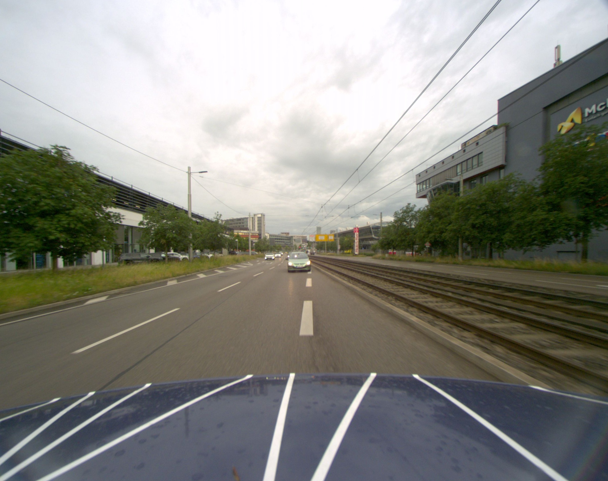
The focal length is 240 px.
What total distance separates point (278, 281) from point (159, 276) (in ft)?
25.6

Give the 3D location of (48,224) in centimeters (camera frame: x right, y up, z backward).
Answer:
(-1212, 76, -1081)

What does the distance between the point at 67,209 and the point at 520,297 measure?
19947 mm

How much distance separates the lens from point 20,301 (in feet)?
22.9

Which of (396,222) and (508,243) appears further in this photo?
(396,222)

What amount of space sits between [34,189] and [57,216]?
145 cm

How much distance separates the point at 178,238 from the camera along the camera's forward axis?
21281mm

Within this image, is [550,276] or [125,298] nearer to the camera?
[125,298]

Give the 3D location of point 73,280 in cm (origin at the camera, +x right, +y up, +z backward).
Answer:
(-1045, -182, -1027)

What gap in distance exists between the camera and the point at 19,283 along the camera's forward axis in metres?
8.56

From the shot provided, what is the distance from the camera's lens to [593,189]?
18507mm

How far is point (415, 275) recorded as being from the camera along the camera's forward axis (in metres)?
15.2

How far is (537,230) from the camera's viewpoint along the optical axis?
19910mm

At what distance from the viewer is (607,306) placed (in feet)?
22.9

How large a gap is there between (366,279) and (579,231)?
17.4 metres

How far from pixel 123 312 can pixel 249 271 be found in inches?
515

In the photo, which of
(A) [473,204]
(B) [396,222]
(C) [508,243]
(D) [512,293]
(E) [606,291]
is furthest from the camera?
(B) [396,222]

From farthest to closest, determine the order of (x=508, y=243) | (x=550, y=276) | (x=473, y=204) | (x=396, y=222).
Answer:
1. (x=396, y=222)
2. (x=473, y=204)
3. (x=508, y=243)
4. (x=550, y=276)

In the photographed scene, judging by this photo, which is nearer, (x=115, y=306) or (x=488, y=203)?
(x=115, y=306)

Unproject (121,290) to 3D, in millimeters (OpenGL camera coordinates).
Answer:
(-8360, -2278, -10452)

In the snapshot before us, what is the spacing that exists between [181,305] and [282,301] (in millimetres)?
3363

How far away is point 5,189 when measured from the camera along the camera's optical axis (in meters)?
10.3

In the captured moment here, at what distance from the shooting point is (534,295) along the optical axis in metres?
8.26
